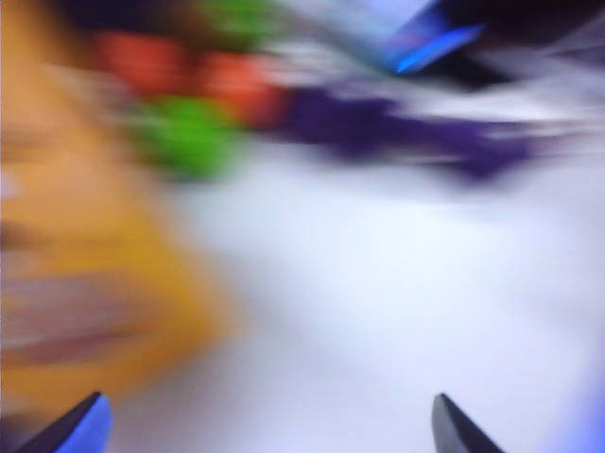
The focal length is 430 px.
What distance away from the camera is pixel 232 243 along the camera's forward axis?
392 mm

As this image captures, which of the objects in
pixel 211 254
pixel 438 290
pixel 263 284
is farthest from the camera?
pixel 211 254

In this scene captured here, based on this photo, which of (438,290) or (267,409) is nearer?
(267,409)

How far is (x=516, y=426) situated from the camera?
0.271 meters

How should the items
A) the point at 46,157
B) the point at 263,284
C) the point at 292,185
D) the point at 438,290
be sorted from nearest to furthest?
the point at 46,157
the point at 438,290
the point at 263,284
the point at 292,185

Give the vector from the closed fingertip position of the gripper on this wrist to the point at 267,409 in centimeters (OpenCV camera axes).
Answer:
(-2.1, 8.9, 20.6)

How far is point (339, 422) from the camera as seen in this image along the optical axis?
289mm

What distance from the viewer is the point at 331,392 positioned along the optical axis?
301 mm

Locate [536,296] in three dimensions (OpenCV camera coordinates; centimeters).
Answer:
(16.8, 5.2, 32.1)

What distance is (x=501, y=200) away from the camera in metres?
0.378

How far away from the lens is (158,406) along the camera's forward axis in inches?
12.35

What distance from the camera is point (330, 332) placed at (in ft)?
1.073

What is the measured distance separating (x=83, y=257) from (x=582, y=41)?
464mm

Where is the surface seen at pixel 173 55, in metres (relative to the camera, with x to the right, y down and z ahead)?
(-0.131, -0.166, 0.413)

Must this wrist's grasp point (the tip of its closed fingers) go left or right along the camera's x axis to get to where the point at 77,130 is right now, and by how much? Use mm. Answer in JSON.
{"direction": "left", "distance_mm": 84}

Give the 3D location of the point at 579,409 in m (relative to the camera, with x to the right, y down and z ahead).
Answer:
(0.170, 0.115, 0.272)

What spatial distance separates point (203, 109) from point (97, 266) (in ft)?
0.746

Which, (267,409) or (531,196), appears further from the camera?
(531,196)

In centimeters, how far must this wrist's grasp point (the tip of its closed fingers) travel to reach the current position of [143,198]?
14.5

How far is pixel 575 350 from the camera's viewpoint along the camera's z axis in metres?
0.294

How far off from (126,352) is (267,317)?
0.106 metres

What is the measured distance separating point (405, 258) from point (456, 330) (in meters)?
0.071

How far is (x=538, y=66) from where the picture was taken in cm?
41.5

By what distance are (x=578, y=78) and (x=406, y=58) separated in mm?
165

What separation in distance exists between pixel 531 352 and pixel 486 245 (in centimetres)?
9.1

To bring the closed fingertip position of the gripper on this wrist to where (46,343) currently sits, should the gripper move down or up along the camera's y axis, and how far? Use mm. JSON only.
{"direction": "down", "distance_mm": 27}

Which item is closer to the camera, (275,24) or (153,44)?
(153,44)
